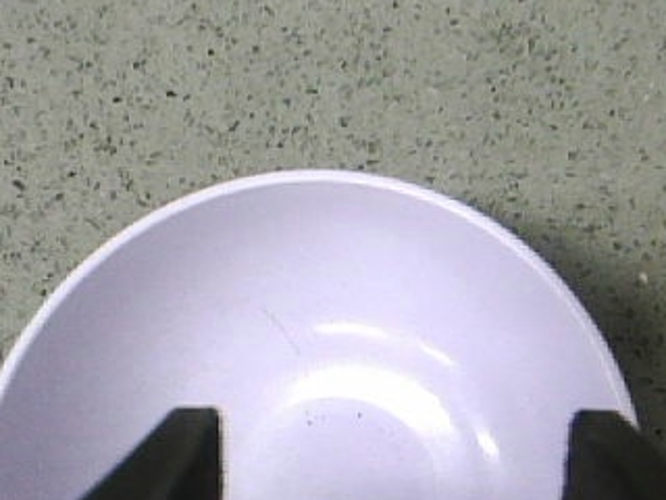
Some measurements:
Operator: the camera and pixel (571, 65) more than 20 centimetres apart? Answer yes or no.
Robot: Yes
